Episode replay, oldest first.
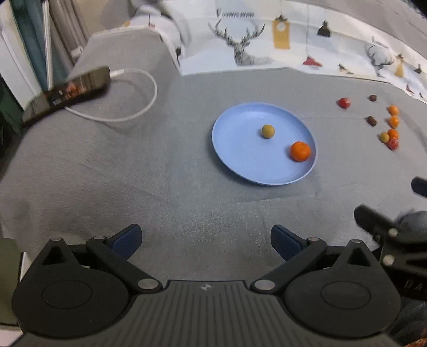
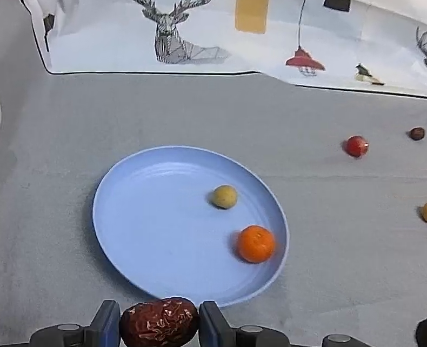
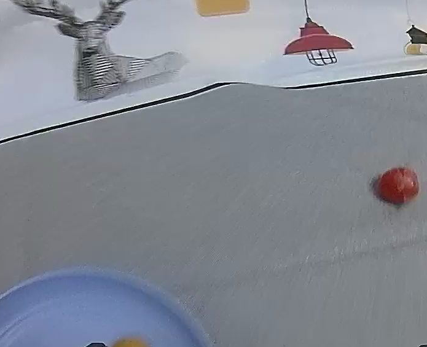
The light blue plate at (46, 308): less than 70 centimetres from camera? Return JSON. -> {"result": true}
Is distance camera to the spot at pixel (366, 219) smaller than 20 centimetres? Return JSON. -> {"result": false}
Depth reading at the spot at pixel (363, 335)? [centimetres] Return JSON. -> {"result_cm": 28.8}
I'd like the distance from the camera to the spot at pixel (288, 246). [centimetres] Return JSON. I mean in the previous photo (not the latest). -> {"result_cm": 42.9}
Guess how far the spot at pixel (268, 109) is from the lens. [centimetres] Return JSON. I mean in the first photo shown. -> {"result_cm": 39.3}
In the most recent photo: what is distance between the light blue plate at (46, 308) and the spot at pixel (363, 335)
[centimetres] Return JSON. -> {"result_cm": 22.6}
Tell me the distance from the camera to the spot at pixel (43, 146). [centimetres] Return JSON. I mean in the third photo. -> {"result_cm": 43.2}
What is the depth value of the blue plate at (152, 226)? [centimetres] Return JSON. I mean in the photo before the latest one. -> {"result_cm": 39.8}
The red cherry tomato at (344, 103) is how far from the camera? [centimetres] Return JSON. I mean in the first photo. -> {"result_cm": 41.1}
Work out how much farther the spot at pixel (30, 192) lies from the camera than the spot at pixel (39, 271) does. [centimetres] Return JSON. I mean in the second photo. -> {"result_cm": 5.2}
